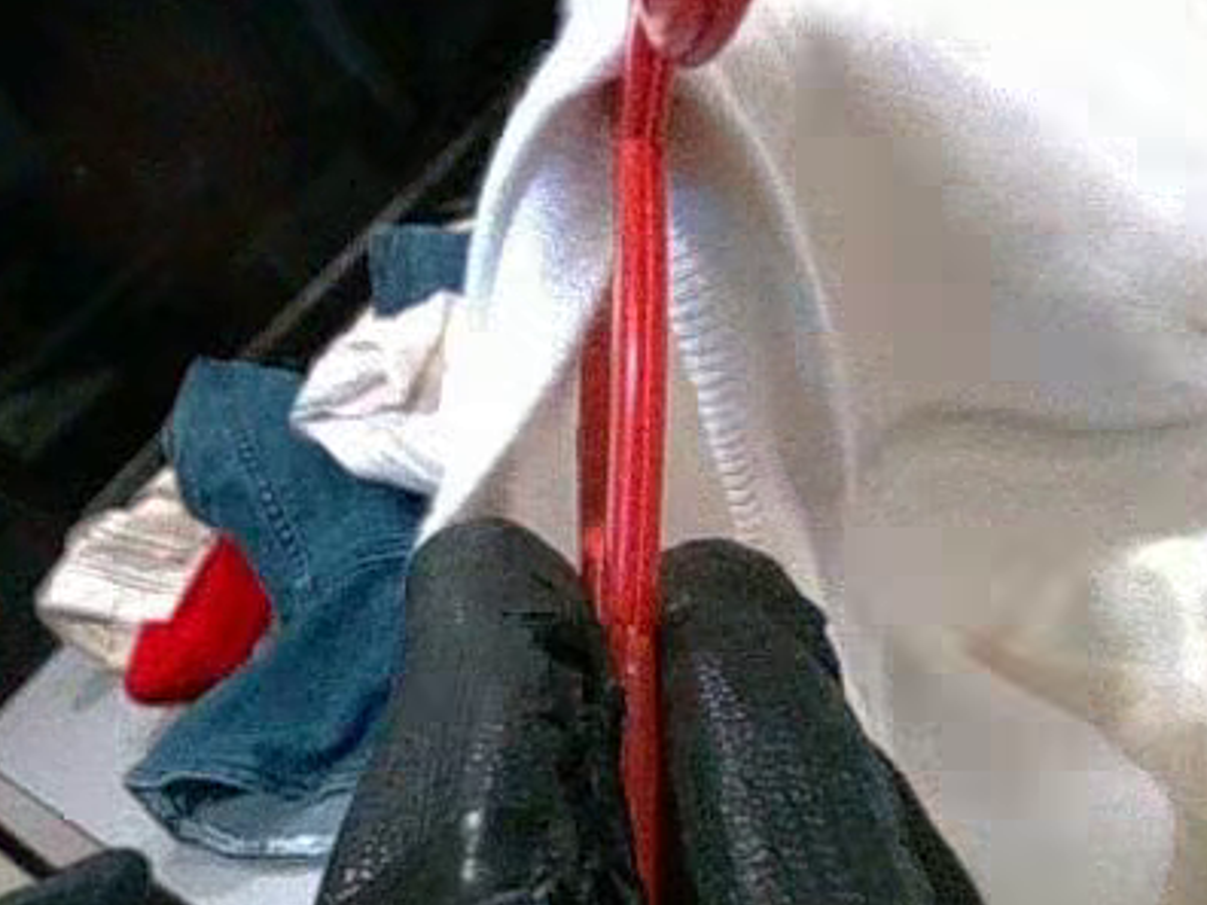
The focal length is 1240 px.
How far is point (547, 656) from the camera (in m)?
0.073
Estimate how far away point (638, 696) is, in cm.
7.8
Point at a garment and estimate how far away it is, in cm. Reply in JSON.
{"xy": [254, 769], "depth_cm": 52.8}
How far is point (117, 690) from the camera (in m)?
0.832
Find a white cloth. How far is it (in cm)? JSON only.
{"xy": [370, 394], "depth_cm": 56.0}
